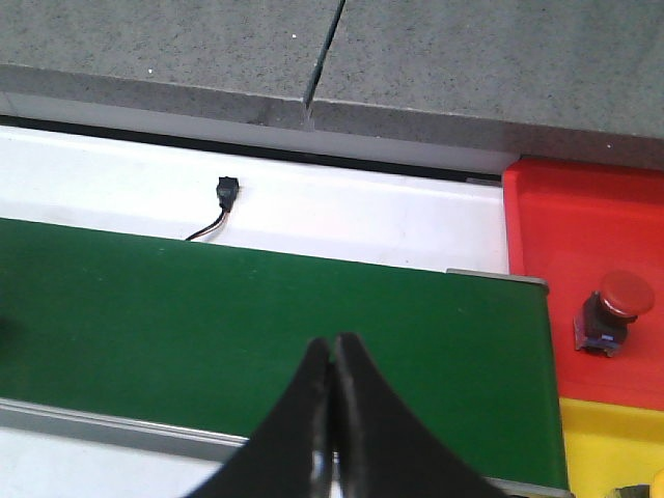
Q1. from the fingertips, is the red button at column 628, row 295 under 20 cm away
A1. no

